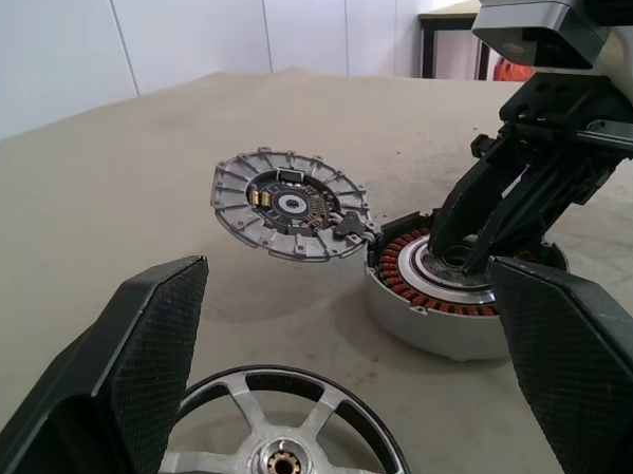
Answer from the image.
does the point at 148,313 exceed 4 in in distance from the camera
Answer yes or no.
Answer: No
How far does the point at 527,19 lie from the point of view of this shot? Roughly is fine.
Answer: 6 in
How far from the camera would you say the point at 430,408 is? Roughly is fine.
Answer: 6 in
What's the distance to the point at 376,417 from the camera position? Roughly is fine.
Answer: 6 in
